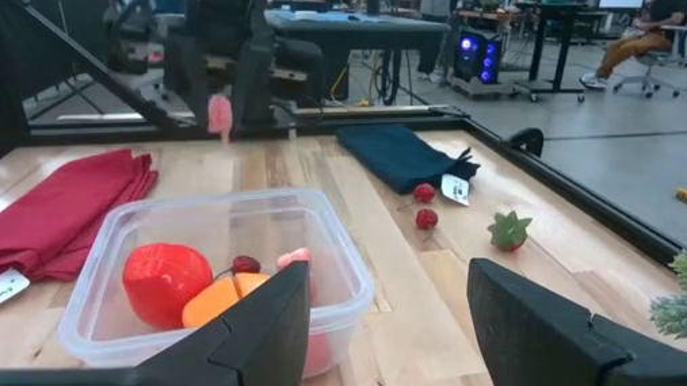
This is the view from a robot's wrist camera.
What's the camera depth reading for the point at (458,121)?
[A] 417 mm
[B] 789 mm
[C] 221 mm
[B] 789 mm
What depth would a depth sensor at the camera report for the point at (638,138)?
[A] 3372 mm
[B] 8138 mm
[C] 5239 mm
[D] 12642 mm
[A] 3372 mm
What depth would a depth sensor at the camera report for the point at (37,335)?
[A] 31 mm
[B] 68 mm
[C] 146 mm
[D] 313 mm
[D] 313 mm
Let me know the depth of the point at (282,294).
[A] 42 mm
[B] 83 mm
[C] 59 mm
[B] 83 mm
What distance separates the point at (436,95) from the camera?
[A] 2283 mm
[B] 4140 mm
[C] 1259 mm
[B] 4140 mm
